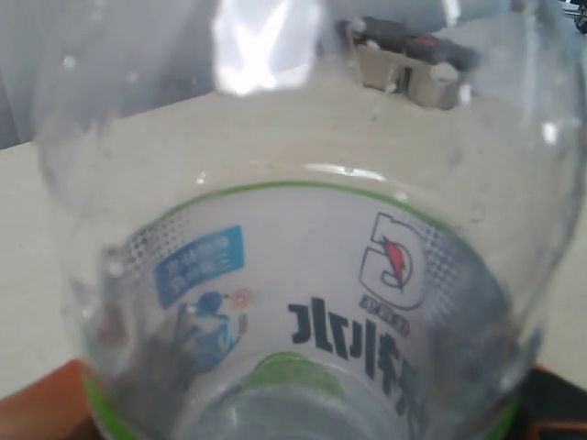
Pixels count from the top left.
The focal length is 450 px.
[request] Are the camera and point (24,15) separated by more than 40 inches?
[A] Yes
[B] No
[reply] [B]
[request] Identify the one closer to the camera: point (38,330) or point (546,281).
[A] point (546,281)
[B] point (38,330)
[reply] [B]
[request] Which is farther from the spot the photo was taken from, point (44,211) or point (32,120)?
[A] point (32,120)
[B] point (44,211)
[reply] [A]
[request] What's the 3D distance point (24,15) to point (32,120)?
[A] 6 inches
[B] 9 inches
[C] 4 inches
[D] 3 inches
[reply] [C]
[request] Report the depth value at point (16,262).
[A] 4 inches
[B] 2 inches
[C] 12 inches
[D] 7 inches
[reply] [C]
[request] What is the distance between the camera and point (566,329)?
[A] 13 inches
[B] 24 inches
[reply] [A]
[request] How far is point (44,211) from point (38,330)?
[A] 5 inches
[B] 3 inches
[reply] [A]
